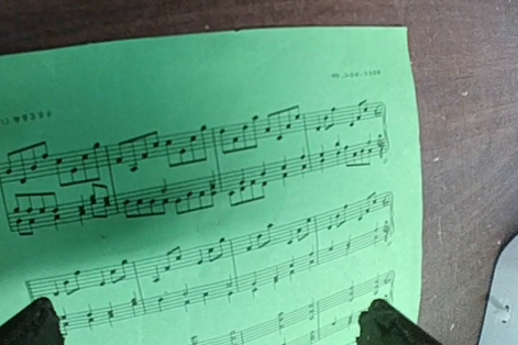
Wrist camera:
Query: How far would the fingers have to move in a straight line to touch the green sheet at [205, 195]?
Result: Around 5.3 centimetres, I'd say.
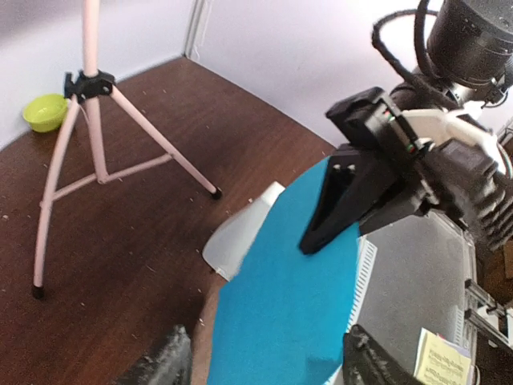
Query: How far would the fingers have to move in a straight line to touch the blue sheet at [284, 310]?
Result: Around 6.3 centimetres, I'd say.
